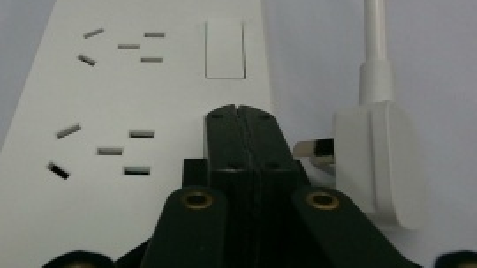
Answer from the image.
1. Tell me the width of the white plug in the real world. In centimeters, please. Tell me briefly.
It's about 2.5 centimetres across.
